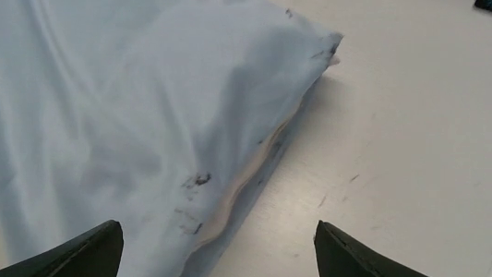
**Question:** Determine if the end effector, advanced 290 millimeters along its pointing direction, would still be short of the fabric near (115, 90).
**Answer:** no

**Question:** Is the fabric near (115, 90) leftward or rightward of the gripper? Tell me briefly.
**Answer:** Going by the photo, left.

